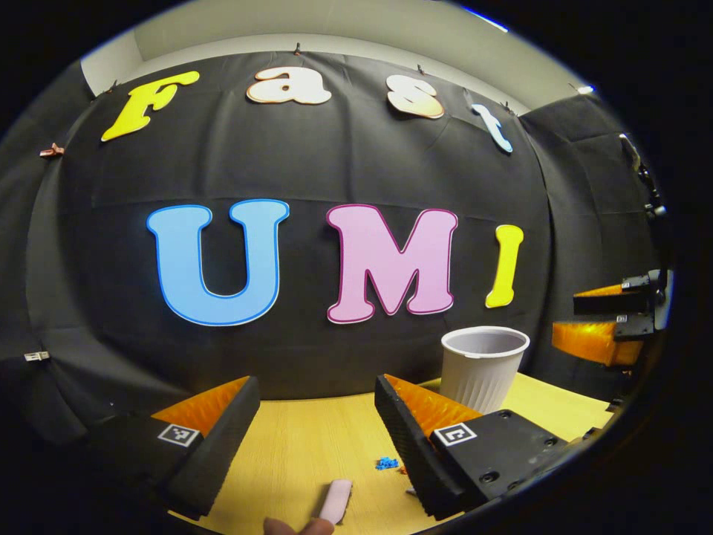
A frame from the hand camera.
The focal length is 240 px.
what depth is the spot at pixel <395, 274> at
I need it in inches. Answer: The depth is 20.9in.
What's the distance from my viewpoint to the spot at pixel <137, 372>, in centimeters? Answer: Approximately 38.9cm.
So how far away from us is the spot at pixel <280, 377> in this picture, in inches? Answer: Around 20.5in.
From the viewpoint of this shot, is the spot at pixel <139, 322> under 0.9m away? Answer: yes
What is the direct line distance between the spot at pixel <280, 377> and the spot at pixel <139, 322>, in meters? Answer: ~0.404m
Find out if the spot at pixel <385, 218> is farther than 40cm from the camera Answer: yes
